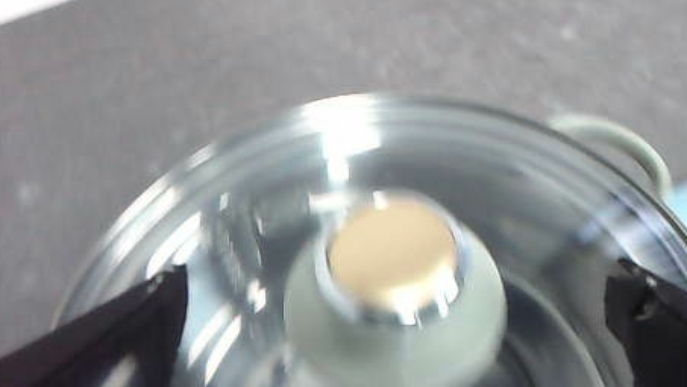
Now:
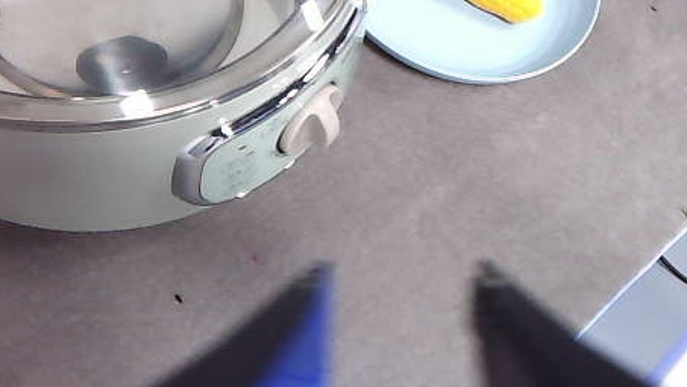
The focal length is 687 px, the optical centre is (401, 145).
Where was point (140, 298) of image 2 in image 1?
out of view
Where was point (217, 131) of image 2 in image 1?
out of view
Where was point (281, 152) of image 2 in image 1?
out of view
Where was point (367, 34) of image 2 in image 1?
out of view
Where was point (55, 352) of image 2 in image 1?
out of view
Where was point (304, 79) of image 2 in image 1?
out of view
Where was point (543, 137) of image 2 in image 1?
out of view
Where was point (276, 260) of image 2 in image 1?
out of view
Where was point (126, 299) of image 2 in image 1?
out of view
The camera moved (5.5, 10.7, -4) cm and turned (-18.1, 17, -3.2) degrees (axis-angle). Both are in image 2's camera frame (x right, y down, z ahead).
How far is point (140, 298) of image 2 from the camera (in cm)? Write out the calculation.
Same point in image 1: out of view, so can't triangulate
Estimated depth ≈ 34.9 cm
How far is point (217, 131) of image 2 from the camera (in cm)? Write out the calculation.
Same point in image 1: out of view, so can't triangulate
Estimated depth ≈ 27.0 cm
